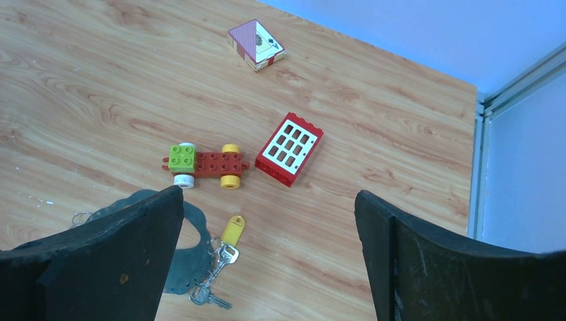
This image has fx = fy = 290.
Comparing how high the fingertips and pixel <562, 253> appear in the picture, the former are higher.
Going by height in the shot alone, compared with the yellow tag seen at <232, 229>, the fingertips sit higher.
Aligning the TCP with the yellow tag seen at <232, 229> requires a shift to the left.
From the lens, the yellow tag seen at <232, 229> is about 39.5 centimetres away.
